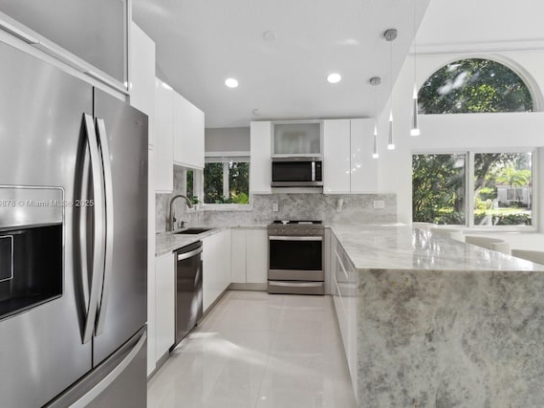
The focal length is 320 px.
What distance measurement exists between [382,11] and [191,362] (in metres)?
3.32

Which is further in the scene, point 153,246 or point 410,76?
point 410,76

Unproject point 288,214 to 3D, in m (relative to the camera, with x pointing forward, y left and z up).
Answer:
(4.75, -0.25, -0.16)

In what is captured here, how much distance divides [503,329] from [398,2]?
103 inches

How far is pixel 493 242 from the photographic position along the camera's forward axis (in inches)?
114

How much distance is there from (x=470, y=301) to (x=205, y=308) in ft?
7.98

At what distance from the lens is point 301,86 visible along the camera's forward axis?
383cm

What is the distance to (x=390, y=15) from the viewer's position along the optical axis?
2.81 m

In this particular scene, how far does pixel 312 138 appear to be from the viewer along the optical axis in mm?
4475

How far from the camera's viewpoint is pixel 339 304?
2.69 metres

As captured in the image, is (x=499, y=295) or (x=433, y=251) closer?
(x=499, y=295)

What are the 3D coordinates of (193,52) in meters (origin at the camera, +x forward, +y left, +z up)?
(3.34, 0.82, 1.60)

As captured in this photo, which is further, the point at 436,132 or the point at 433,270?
the point at 436,132

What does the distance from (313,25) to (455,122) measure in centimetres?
285

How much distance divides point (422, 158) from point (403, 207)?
83cm

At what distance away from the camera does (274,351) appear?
2588 millimetres

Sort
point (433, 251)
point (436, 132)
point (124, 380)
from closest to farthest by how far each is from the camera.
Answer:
point (124, 380), point (433, 251), point (436, 132)

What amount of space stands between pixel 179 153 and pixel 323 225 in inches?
82.4

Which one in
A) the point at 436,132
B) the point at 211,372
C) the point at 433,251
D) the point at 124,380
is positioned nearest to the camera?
the point at 124,380

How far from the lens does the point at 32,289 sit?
952 mm

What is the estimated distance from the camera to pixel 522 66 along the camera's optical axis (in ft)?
14.6

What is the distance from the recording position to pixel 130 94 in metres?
1.59

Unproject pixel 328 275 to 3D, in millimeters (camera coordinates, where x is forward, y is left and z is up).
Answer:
(4125, -738, -936)
